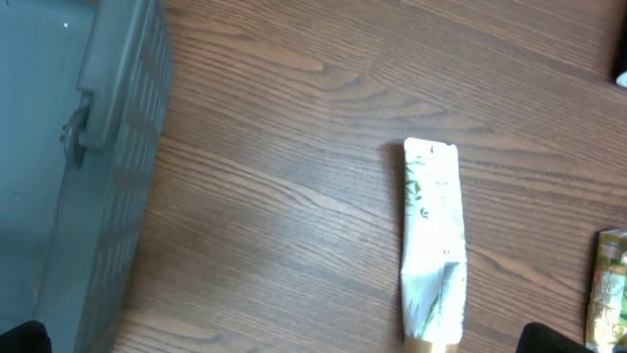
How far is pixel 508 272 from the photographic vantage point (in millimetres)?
461

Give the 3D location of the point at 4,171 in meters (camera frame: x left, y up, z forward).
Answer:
(0.283, 0.005, 0.379)

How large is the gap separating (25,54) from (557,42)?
1.739ft

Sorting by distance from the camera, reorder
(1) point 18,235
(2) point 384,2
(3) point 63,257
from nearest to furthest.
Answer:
(3) point 63,257 < (1) point 18,235 < (2) point 384,2

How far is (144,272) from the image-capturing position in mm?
406

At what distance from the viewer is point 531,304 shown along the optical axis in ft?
1.518

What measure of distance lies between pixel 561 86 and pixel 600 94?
0.145 feet

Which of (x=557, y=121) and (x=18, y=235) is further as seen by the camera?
(x=557, y=121)

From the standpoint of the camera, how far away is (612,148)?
0.487m

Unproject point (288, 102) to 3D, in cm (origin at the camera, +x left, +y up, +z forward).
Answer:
(2.6, 7.3, 43.8)

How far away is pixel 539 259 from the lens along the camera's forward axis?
46.7cm

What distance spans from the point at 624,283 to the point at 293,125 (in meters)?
0.350

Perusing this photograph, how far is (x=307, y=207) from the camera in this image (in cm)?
43.4

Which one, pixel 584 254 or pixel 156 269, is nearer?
pixel 156 269

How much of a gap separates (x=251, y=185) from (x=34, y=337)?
34.9 centimetres

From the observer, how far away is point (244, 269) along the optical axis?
0.421m

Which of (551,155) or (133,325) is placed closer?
(133,325)

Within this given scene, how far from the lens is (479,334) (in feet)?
1.484

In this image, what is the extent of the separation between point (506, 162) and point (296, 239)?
230 mm

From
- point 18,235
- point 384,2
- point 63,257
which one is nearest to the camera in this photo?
point 63,257

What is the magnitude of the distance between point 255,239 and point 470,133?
9.54 inches

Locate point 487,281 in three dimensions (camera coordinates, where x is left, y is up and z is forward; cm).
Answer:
(-17.5, -10.7, 45.7)

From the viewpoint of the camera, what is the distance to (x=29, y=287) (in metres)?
0.376
